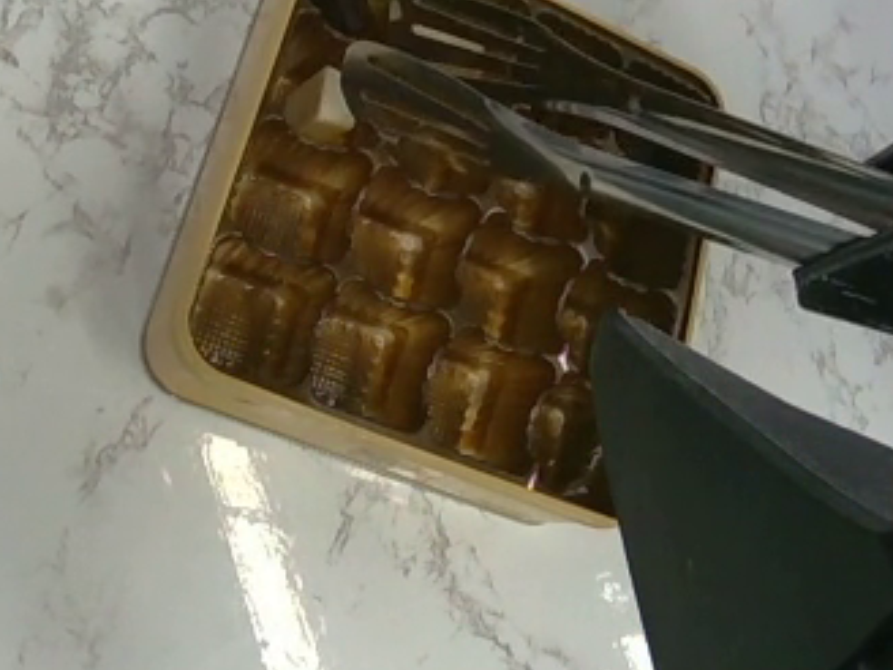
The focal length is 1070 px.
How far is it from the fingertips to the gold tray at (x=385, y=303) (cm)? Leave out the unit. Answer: 23.9
